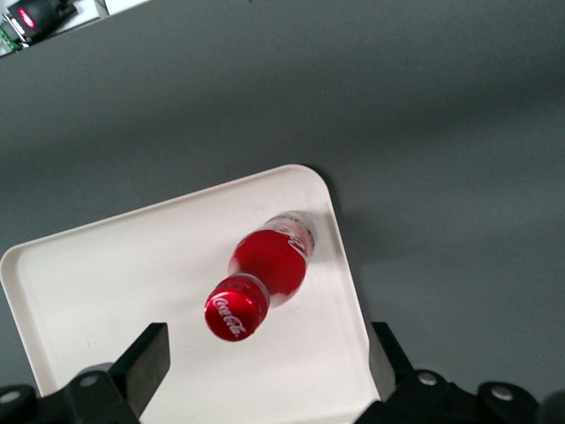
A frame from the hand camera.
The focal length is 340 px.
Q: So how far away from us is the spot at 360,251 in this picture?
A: 32.8 cm
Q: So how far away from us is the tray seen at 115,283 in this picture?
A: 36.0 cm
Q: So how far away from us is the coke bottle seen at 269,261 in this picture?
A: 21.6 cm
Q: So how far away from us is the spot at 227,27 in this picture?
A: 32.1 cm
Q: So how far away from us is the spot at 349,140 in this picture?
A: 31.8 cm
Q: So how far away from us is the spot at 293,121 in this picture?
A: 32.2 cm
